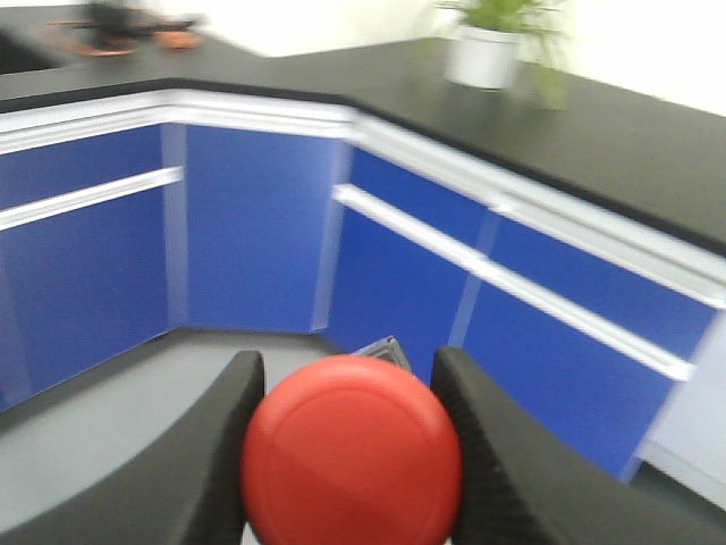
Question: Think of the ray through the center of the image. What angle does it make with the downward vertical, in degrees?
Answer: 55°

